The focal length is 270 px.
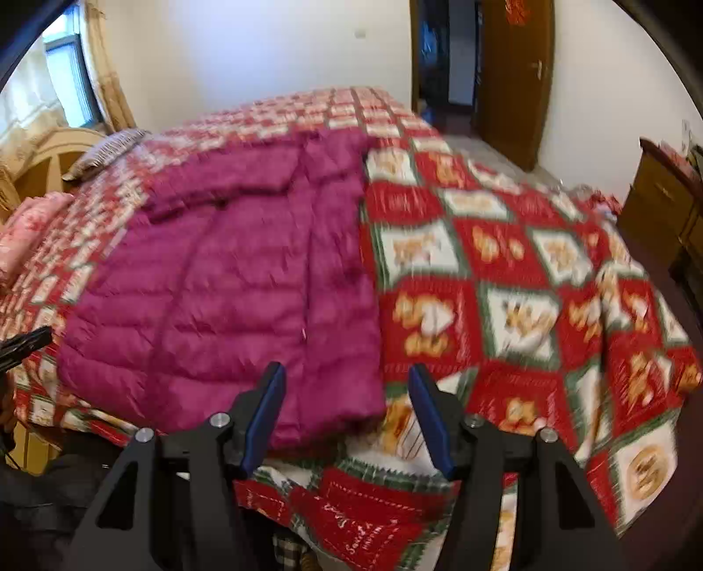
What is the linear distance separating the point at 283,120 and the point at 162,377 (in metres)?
0.767

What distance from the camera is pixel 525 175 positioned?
63.38 inches

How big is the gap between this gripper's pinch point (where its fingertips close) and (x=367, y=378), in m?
0.042

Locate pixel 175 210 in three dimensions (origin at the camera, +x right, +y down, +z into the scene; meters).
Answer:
(-0.260, -0.138, 0.341)

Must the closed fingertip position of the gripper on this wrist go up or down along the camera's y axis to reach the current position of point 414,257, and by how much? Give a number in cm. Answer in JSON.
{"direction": "up", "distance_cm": 7.5}

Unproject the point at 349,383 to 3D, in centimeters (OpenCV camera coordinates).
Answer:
(0.4, 5.3, 16.5)

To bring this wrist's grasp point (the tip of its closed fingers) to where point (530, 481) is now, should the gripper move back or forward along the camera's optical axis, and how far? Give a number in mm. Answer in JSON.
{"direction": "back", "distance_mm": 77}

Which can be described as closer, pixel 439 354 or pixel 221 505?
pixel 221 505

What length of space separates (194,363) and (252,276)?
98 millimetres

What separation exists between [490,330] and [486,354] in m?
0.022

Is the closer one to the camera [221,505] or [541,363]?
[221,505]

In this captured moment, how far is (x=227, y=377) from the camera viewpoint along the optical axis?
0.631ft

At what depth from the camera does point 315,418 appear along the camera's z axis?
15.8 cm

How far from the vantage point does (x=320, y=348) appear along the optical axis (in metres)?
0.197

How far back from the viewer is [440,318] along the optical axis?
0.643 ft

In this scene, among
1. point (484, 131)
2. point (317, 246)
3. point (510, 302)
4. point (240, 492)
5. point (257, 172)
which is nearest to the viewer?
point (240, 492)

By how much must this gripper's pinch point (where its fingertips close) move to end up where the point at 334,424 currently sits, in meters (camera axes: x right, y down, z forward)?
(-0.007, 0.040, 0.023)

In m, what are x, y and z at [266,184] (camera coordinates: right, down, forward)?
(-0.110, -0.162, 0.345)

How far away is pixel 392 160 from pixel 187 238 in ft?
1.099

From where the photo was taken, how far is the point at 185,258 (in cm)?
27.0

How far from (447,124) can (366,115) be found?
8.250ft

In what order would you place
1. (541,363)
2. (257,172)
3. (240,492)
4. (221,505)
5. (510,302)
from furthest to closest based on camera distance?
(257,172), (510,302), (541,363), (240,492), (221,505)

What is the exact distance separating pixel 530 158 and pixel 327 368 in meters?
2.366

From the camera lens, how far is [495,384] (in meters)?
0.157

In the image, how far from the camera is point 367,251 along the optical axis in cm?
25.9

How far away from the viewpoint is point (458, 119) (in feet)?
8.438

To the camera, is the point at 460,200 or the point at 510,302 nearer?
the point at 510,302
